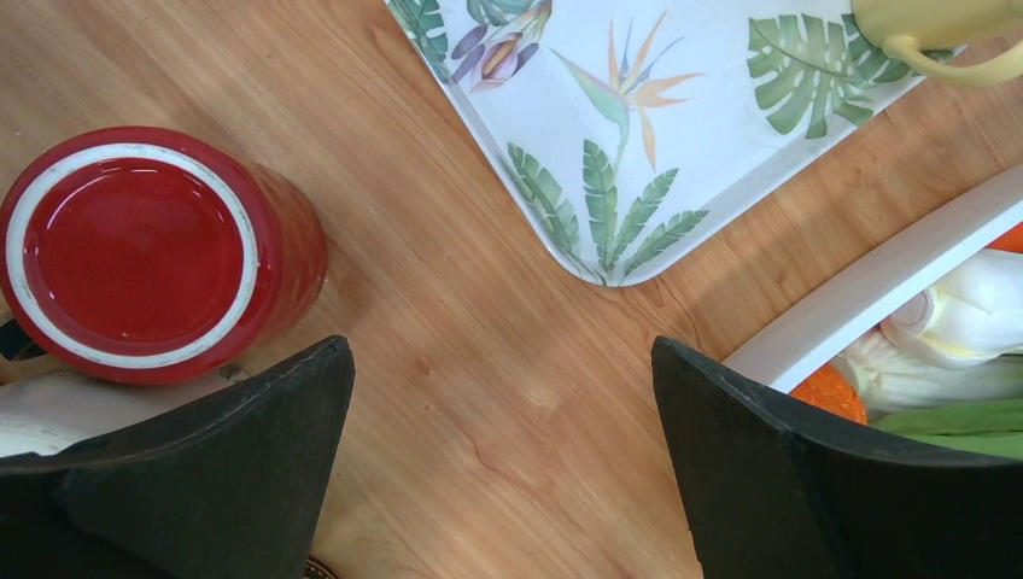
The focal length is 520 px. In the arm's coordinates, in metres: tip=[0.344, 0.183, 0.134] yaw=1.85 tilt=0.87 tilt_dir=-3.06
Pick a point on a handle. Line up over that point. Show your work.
Handle: pixel (995, 71)
Spot straight below the gripper: (444, 314)
Gap right in the image ≈ 0.222 m
Gap up in the image ≈ 0.105 m
Image right, in the arm's axes = (cos(yaw), sin(yaw)) = (cos(1.85), sin(1.85)) = (-0.276, 0.961)
Image up, in the arm's axes = (-sin(yaw), cos(yaw)) = (-0.961, -0.276)
Move = gap right * image right + gap up * image up = 0.222 * (-0.276, 0.961) + 0.105 * (-0.961, -0.276) = (-0.162, 0.184) m
New position = tip + move = (0.344, 0.183) + (-0.162, 0.184) = (0.182, 0.367) m
Length of the move = sqrt((-0.162)^2 + 0.184^2) = 0.245 m
Lined up already (within 0.02 m)? 0.245 >= 0.02, so no
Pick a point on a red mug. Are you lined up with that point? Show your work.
Red mug: pixel (164, 241)
Spot straight below the gripper: (444, 314)
Gap right in the image ≈ -0.096 m
Gap up in the image ≈ 0.032 m
Image right, in the arm's axes = (cos(yaw), sin(yaw)) = (cos(1.85), sin(1.85)) = (-0.276, 0.961)
Image up, in the arm's axes = (-sin(yaw), cos(yaw)) = (-0.961, -0.276)
Move = gap right * image right + gap up * image up = -0.096 * (-0.276, 0.961) + 0.032 * (-0.961, -0.276) = (-0.004, -0.101) m
New position = tip + move = (0.344, 0.183) + (-0.004, -0.101) = (0.340, 0.082) m
Length of the move = sqrt((-0.004)^2 + (-0.101)^2) = 0.101 m
Lined up (within 0.02 m)? 0.101 >= 0.02, so no
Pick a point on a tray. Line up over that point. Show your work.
Tray: pixel (648, 109)
Spot straight below the gripper: (444, 314)
Gap right in the image ≈ 0.107 m
Gap up in the image ≈ 0.107 m
Image right, in the arm's axes = (cos(yaw), sin(yaw)) = (cos(1.85), sin(1.85)) = (-0.276, 0.961)
Image up, in the arm's axes = (-sin(yaw), cos(yaw)) = (-0.961, -0.276)
Move = gap right * image right + gap up * image up = 0.107 * (-0.276, 0.961) + 0.107 * (-0.961, -0.276) = (-0.132, 0.073) m
New position = tip + move = (0.344, 0.183) + (-0.132, 0.073) = (0.212, 0.256) m
Length of the move = sqrt((-0.132)^2 + 0.073^2) = 0.151 m
Lined up already (within 0.02 m)? 0.151 >= 0.02, so no
